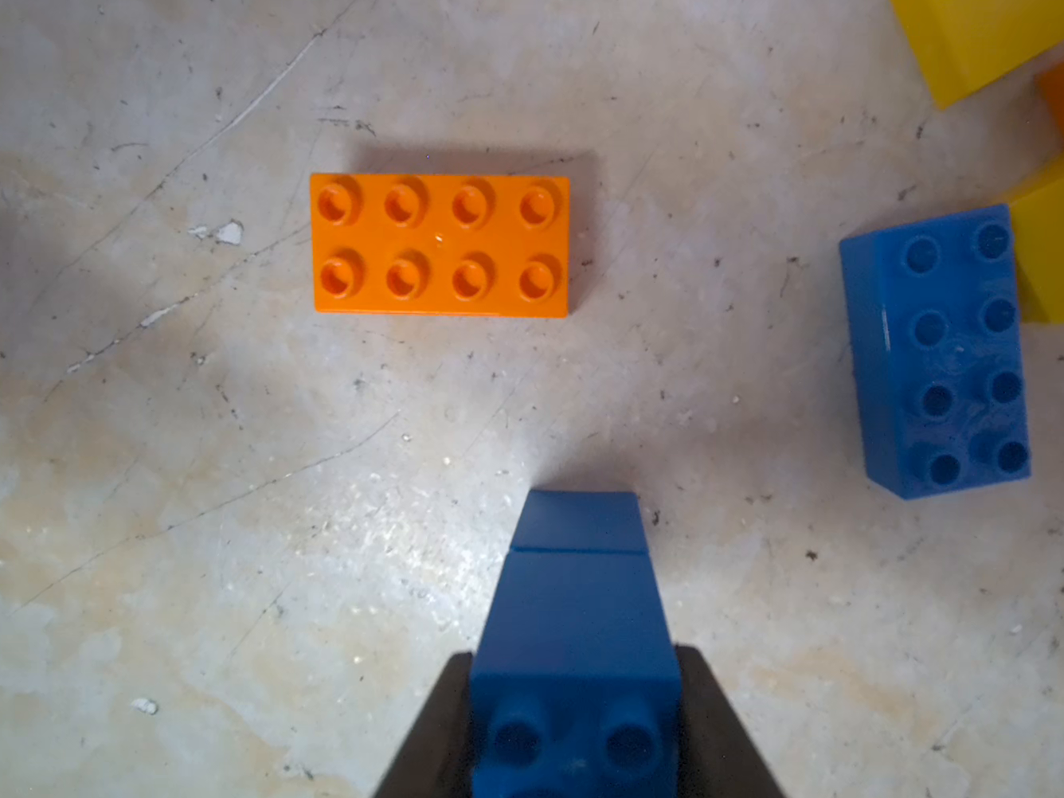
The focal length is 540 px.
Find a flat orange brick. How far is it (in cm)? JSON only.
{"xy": [440, 246], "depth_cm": 13.4}
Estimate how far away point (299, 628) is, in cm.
16.7
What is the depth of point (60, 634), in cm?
17.0
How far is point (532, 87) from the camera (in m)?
0.147
